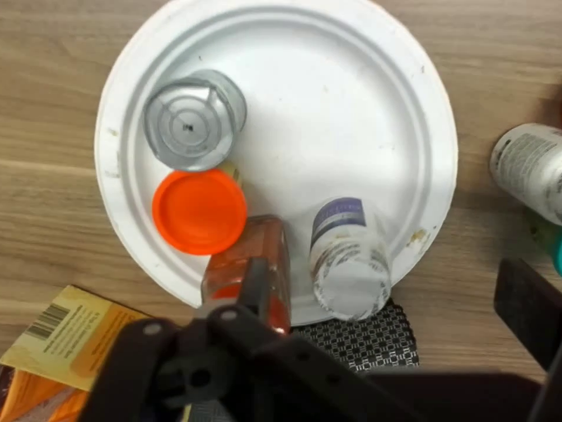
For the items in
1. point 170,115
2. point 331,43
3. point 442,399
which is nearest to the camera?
point 442,399

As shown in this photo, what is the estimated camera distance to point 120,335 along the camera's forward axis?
0.108 m

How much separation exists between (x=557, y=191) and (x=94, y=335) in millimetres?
285

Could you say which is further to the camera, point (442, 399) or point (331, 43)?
point (331, 43)

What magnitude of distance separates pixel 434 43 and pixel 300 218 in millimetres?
137

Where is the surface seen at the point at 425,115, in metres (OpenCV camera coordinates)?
(0.084, -0.056, 0.245)

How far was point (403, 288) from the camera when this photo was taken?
0.311 meters

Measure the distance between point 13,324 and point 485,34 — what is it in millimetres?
381

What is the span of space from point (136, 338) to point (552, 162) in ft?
0.696

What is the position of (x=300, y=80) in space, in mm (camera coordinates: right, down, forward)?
(12, -79, 260)

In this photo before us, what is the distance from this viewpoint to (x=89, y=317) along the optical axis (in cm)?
29.6

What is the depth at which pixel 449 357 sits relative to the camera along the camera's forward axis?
0.331 m

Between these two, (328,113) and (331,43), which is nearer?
(331,43)

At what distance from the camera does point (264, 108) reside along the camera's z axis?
0.878ft

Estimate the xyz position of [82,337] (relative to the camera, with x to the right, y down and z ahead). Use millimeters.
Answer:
(-126, 80, 280)

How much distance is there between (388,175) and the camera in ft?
0.914

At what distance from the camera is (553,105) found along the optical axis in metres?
0.262

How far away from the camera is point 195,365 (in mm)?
112

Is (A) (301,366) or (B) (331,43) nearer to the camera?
(A) (301,366)

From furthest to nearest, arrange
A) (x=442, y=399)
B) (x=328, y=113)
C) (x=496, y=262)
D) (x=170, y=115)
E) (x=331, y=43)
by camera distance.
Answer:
(x=496, y=262) → (x=328, y=113) → (x=331, y=43) → (x=170, y=115) → (x=442, y=399)

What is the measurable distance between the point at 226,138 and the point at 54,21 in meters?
0.135

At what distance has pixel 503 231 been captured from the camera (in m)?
0.292

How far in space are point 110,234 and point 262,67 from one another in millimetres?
154
